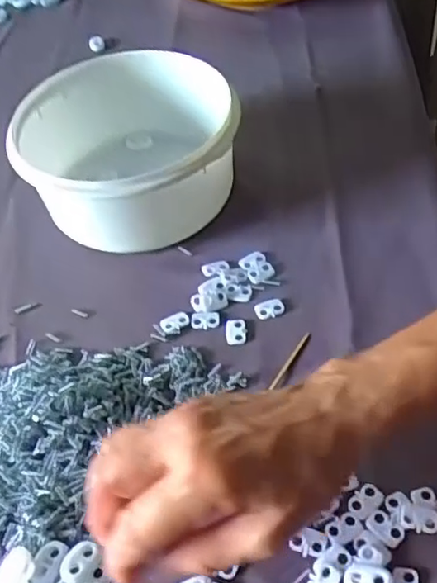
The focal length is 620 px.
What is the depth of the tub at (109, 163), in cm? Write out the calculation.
Endpoints: (5, 151), (232, 151)
True size ≈ 16.9 cm
Size in pixels = 232 − 5 = 227 px
Distance from the camera = focal length × true size / size in pixels = 620 × 16.9 / 227 = 46.2 cm
